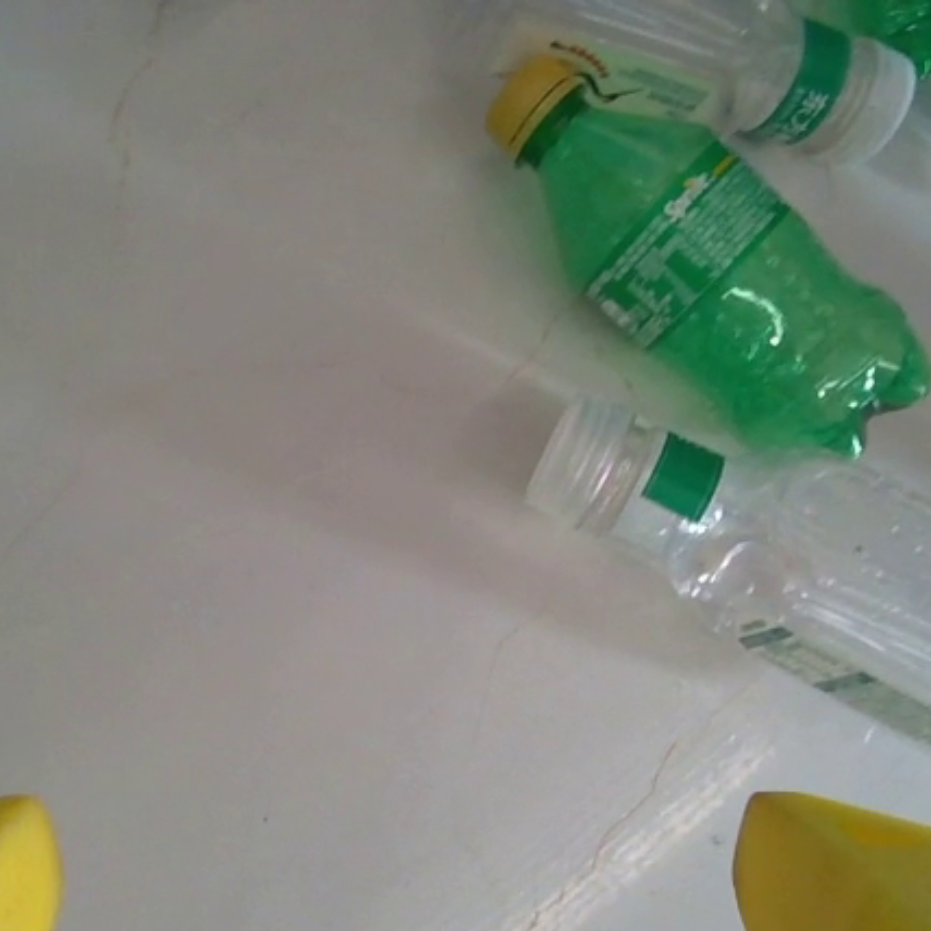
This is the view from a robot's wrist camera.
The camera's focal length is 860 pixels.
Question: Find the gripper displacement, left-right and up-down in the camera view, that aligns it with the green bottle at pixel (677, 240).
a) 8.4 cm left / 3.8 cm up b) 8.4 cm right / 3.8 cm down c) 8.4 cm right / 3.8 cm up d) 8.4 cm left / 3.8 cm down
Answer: c

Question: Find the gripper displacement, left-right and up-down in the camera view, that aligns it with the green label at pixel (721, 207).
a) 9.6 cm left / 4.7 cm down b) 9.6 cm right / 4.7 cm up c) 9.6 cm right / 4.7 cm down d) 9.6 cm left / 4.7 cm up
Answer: b

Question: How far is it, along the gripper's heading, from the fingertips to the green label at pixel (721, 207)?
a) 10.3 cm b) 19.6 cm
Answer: b

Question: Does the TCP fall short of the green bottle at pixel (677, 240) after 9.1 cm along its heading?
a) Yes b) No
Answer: a

